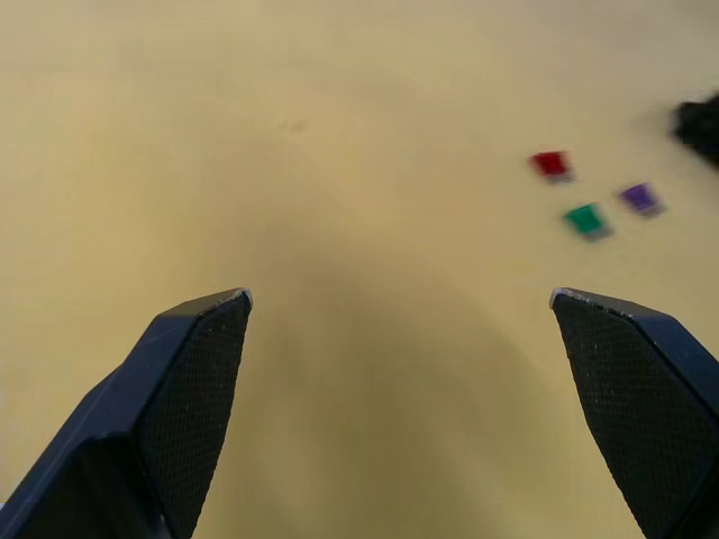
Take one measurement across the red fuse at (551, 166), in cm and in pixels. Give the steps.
Physical size ≈ 1.6 cm
Opposite edges: (546, 152), (557, 181)
Size in pixels = √((557 − 546)² + (181 − 152)²) = 31 px
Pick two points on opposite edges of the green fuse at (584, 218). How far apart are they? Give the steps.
Physical size ≈ 1.7 cm
Opposite edges: (578, 207), (596, 238)
Size in pixels = √((596 − 578)² + (238 − 207)²) = 36 px
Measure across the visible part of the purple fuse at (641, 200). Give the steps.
Physical size ≈ 1.7 cm
Opposite edges: (632, 186), (650, 215)
Size in pixels = √((650 − 632)² + (215 − 186)²) = 34 px
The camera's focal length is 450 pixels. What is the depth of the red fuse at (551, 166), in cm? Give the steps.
Depth = focal length × physical size ÷ size in pixels = 450 × 1.6 ÷ 31 = 23.2 cm
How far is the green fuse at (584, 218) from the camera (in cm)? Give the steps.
Depth = focal length × physical size ÷ size in pixels = 450 × 1.7 ÷ 36 = 21.2 cm
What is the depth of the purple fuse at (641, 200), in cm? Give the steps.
Depth = focal length × physical size ÷ size in pixels = 450 × 1.7 ÷ 34 = 22.5 cm
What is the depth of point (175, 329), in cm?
7.2
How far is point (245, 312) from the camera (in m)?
0.101
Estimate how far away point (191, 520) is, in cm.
7.0
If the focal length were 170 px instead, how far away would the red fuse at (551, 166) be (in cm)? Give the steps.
Depth = focal length × physical size ÷ size in pixels = 170 × 1.6 ÷ 31 = 8.8 cm
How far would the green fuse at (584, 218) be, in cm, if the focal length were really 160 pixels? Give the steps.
Depth = focal length × physical size ÷ size in pixels = 160 × 1.7 ÷ 36 = 7.6 cm
